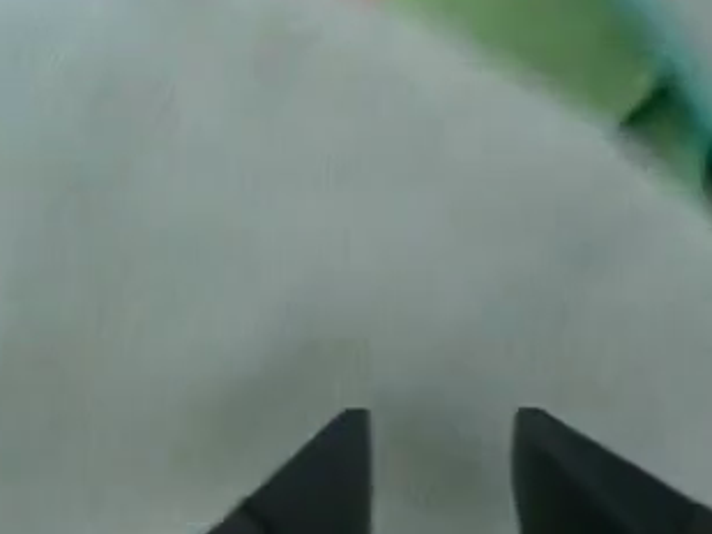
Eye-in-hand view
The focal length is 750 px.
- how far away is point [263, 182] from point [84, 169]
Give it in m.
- Close to 0.027 m.
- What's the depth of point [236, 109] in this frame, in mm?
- Its depth is about 117 mm.
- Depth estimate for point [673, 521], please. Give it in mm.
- Roughly 69 mm.
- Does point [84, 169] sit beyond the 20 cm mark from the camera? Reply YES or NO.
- NO
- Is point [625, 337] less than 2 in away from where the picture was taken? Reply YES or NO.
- NO
